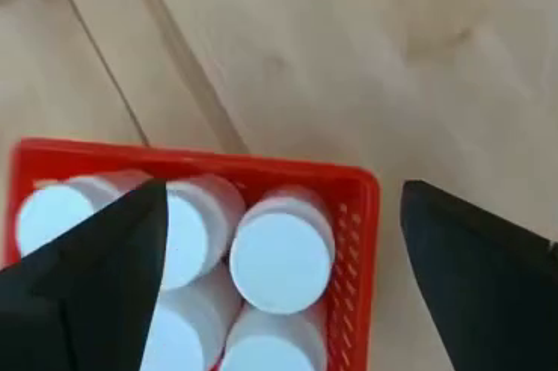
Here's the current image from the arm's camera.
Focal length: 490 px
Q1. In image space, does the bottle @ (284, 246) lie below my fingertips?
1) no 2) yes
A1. 2) yes

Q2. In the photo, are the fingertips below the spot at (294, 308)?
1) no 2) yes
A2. 1) no

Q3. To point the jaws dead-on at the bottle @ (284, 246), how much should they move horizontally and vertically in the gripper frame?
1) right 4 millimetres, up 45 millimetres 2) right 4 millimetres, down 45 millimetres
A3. 2) right 4 millimetres, down 45 millimetres

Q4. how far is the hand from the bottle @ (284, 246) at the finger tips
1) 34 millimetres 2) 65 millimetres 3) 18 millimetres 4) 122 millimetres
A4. 2) 65 millimetres

